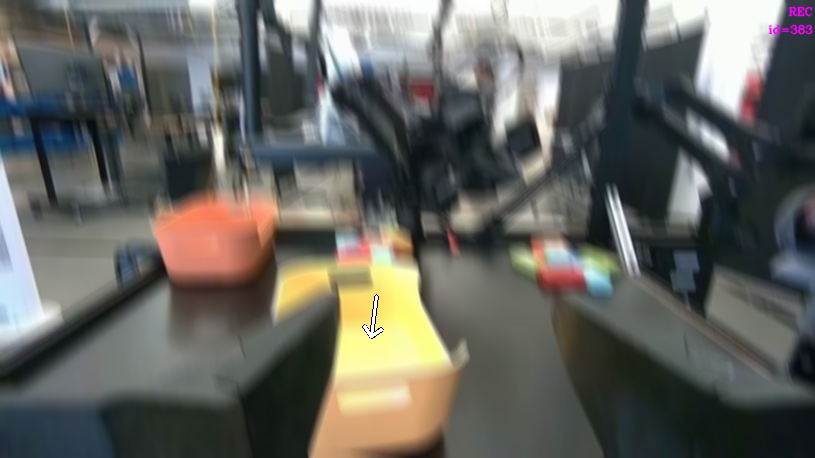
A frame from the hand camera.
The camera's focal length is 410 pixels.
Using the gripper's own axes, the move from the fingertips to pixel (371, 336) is 5.5 centimetres left, 20.6 centimetres down and 29.1 centimetres forward.
